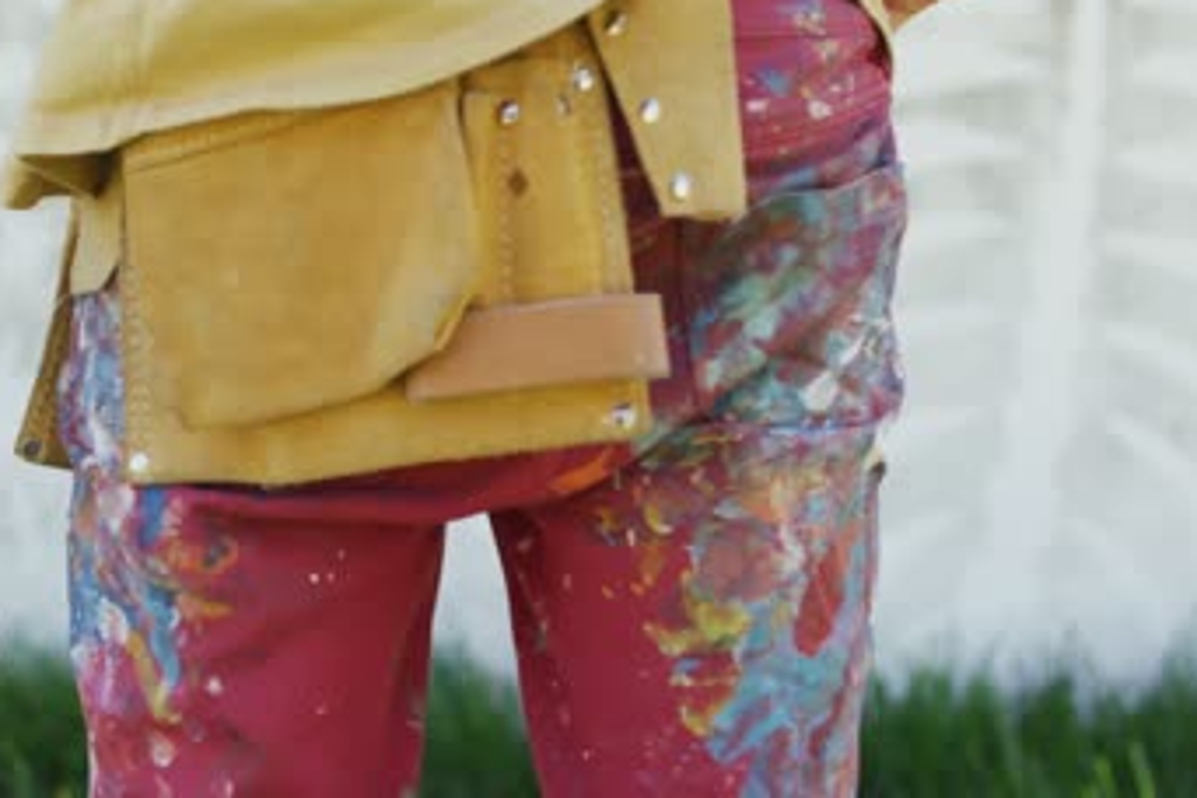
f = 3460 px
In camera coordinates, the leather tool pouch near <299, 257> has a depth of 145.9 cm.
